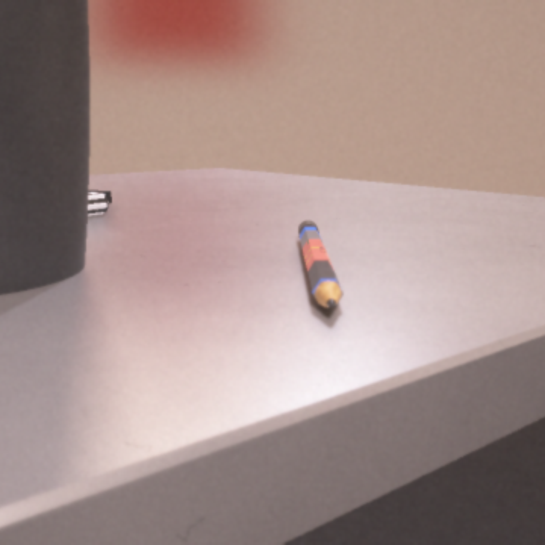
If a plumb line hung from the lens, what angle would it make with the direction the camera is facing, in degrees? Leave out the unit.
78
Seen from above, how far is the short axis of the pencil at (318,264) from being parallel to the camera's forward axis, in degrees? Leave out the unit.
90
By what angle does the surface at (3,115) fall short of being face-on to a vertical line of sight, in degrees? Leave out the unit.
88
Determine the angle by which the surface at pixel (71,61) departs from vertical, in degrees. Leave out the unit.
1
